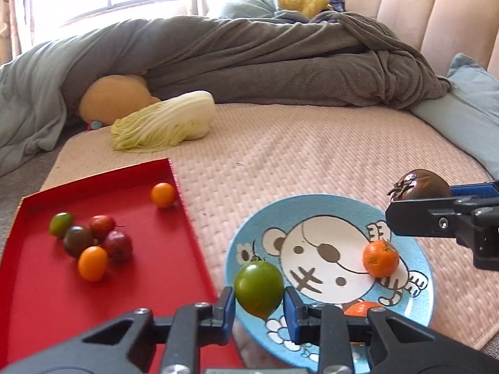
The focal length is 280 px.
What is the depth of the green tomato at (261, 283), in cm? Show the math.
True size: about 2.9 cm
Endpoints: (243, 309), (275, 266)
Apparent size = sqrt((275 - 243)^2 + (309 - 266)^2) = 54 px
Distance = focal length * true size / apparent size = 280 * 2.9 / 54 = 15.0 cm
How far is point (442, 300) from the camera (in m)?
0.242
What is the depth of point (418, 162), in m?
0.437
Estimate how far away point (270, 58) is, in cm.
57.2
